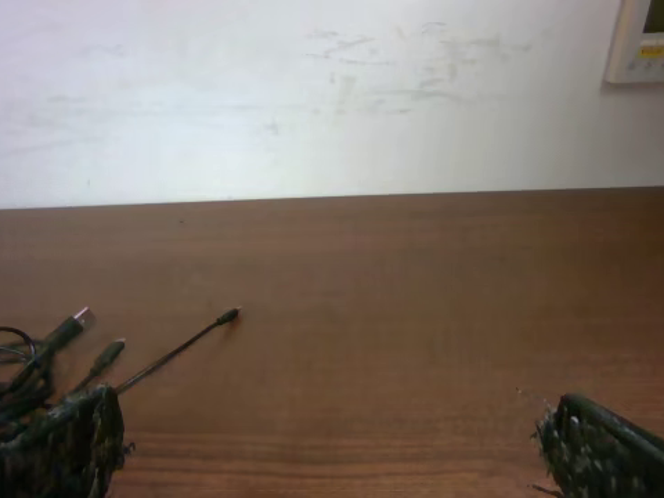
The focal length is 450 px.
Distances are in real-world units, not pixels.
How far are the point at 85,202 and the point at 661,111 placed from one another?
2.586 ft

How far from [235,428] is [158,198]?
0.43 metres

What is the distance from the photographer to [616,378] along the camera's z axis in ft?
1.04

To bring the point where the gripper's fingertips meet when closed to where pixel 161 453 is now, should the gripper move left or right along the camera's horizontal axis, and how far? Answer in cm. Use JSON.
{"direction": "left", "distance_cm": 10.9}

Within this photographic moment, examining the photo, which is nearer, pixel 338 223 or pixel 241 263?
pixel 241 263

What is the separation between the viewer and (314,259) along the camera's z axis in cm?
48.0

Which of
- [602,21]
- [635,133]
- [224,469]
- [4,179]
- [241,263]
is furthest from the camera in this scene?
[4,179]

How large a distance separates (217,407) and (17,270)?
329 millimetres

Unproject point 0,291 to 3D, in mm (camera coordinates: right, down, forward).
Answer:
(-334, 43, 456)

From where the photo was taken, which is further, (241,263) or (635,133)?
(635,133)

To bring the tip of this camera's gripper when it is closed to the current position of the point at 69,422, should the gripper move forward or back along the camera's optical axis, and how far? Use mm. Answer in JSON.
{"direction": "back", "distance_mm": 17}

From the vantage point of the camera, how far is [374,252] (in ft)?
1.60

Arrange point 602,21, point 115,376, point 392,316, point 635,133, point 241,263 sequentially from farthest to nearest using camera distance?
point 635,133
point 602,21
point 241,263
point 392,316
point 115,376

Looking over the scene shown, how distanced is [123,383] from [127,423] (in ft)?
0.13

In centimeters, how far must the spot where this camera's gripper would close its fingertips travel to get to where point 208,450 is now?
22.5

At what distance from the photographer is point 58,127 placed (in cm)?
59.0

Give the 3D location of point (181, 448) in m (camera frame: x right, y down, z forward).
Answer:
(-0.095, 0.127, 0.286)

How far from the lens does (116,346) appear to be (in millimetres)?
374

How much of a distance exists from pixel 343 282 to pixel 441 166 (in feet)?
0.85

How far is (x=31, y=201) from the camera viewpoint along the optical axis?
0.64 metres

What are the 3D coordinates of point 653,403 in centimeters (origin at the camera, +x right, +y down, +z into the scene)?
(21.7, 10.4, 29.6)

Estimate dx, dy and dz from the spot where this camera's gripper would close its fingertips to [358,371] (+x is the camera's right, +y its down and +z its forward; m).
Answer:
(0.019, 0.057, 0.242)

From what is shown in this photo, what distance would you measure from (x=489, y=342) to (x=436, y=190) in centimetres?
31.1

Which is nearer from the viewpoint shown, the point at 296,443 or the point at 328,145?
the point at 296,443

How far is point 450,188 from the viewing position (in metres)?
0.62

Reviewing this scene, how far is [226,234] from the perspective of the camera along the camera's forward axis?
54.3cm

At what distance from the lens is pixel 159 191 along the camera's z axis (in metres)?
0.63
